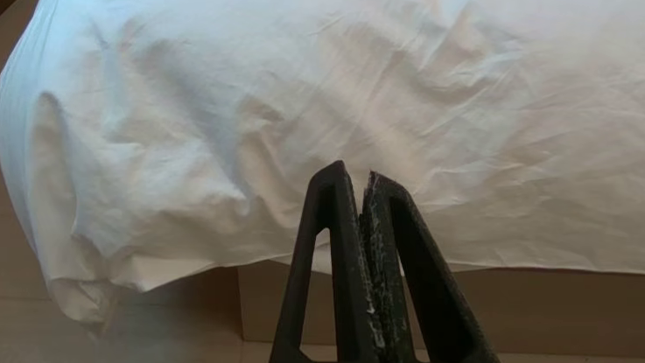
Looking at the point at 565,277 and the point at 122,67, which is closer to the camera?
the point at 122,67

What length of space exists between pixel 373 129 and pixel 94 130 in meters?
0.252

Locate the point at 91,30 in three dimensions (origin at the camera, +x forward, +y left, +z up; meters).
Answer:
(0.528, 0.213, 0.139)

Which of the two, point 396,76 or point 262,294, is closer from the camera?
point 396,76

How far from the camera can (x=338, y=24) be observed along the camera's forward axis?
50.1 cm

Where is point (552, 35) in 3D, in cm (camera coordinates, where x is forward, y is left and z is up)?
(50.2, -20.0, 12.7)

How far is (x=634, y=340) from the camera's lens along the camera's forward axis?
88.9 cm

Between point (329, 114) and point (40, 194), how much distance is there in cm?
28.7

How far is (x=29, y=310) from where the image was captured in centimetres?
91.6

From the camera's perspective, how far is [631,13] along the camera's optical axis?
0.514 metres

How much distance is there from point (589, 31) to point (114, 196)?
0.448 metres

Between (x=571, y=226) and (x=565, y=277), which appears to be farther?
(x=565, y=277)

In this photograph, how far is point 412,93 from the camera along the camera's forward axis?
510mm

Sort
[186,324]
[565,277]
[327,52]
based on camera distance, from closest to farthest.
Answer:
[327,52] → [565,277] → [186,324]

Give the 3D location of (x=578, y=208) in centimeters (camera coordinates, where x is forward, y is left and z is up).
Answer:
(53.3, -24.0, -2.6)

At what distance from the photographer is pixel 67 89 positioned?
1.697 ft

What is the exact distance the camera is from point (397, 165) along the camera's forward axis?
51.1cm

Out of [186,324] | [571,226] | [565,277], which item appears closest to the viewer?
[571,226]

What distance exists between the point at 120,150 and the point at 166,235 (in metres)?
0.089

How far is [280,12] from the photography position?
0.504 m

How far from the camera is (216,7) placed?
511mm

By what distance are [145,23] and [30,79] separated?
129mm

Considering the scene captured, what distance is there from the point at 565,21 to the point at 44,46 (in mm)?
478
